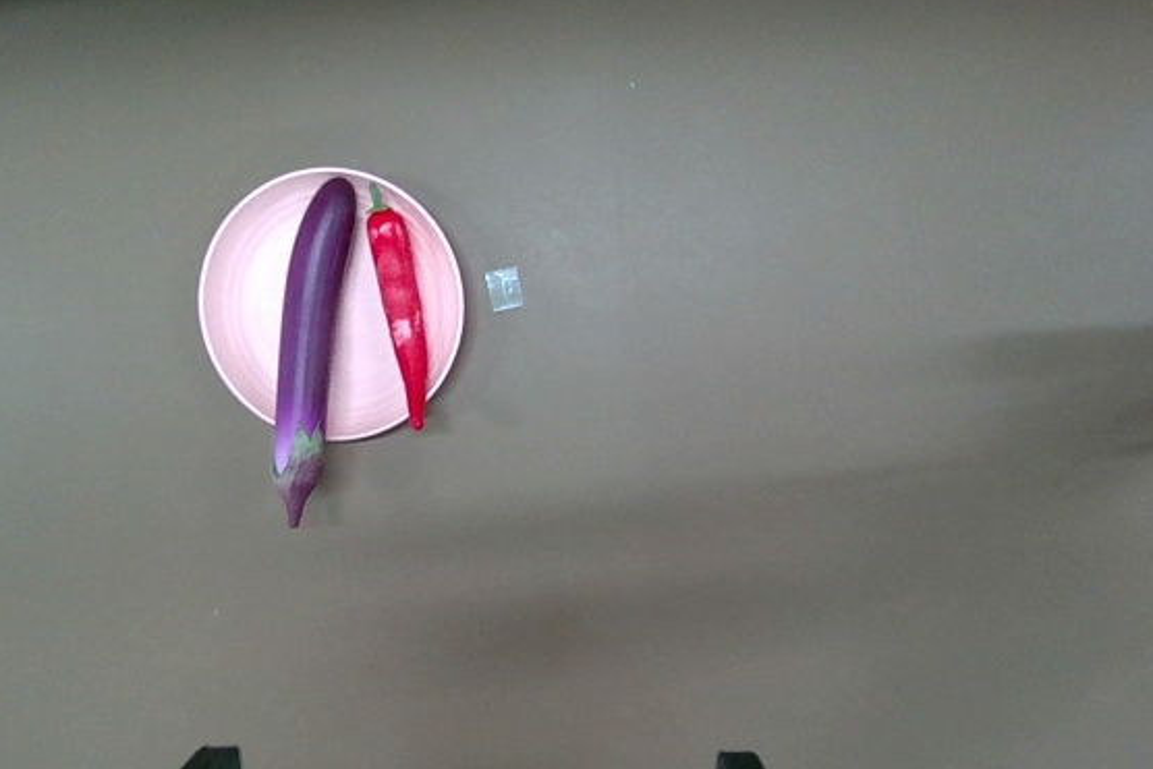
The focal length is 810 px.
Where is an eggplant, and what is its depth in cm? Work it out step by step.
Location: (322, 247)
Edge pixels: (286, 514), (330, 179)
Apparent size = √((330 − 286)² + (514 − 179)²) = 338 px
True size ≈ 24.3 cm
Depth = focal length × true size ÷ apparent size = 810 × 24.3 ÷ 338 = 58.2 cm
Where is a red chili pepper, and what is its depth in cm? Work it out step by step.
Location: (386, 226)
Edge pixels: (377, 184), (424, 398)
Apparent size = √((424 − 377)² + (398 − 184)²) = 219 px
True size ≈ 15.7 cm
Depth = focal length × true size ÷ apparent size = 810 × 15.7 ÷ 219 = 58.1 cm
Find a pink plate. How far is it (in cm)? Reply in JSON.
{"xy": [243, 276], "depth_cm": 60.1}
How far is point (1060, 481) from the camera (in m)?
0.602
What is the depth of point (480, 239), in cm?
60.1
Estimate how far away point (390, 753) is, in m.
0.661
